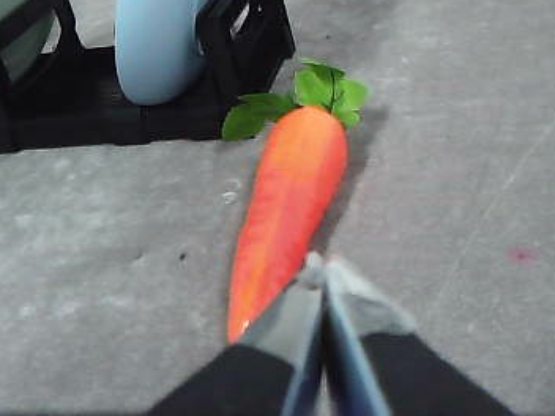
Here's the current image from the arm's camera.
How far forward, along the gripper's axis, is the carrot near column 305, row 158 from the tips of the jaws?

197 mm

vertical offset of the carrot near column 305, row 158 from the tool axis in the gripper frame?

down: 57 mm

